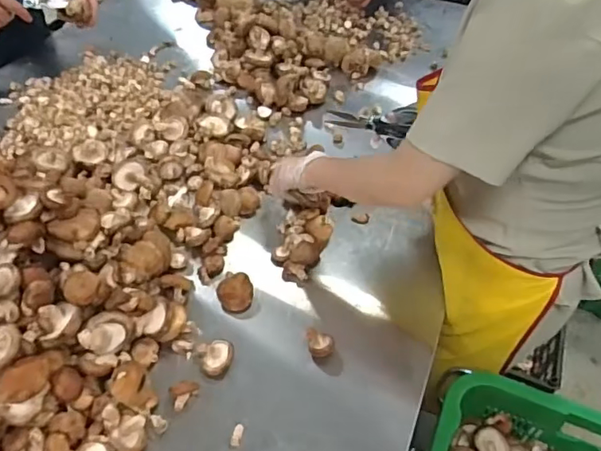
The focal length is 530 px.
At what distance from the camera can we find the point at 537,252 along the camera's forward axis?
697mm

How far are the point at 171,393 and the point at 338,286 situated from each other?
30.8 cm

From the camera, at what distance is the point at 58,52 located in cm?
134.3

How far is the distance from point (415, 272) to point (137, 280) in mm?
450

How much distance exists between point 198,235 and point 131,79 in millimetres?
527

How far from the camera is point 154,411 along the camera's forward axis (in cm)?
70.7

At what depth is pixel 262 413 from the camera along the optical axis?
709 mm

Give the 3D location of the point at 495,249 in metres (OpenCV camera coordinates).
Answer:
(0.274, 0.033, 0.741)

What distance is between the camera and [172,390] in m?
0.718

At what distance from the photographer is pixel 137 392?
2.225 feet

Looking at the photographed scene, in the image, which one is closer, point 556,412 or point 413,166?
point 413,166

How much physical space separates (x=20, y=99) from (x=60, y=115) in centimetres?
13.0

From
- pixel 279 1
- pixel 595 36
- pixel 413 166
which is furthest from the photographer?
pixel 279 1

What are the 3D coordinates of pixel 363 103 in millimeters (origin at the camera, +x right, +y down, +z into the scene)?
(141, -271, 1183)

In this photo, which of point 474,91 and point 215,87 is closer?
point 474,91

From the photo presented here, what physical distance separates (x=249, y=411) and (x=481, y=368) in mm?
401

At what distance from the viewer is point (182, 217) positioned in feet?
3.006

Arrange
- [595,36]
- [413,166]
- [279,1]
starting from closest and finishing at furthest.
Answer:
[595,36], [413,166], [279,1]

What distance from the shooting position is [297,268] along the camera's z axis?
86.3 cm

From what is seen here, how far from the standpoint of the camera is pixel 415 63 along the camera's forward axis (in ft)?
4.324

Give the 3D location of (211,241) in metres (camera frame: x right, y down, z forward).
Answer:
(-0.149, 0.026, 0.882)

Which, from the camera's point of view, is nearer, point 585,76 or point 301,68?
point 585,76

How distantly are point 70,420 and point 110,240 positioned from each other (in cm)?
28.1
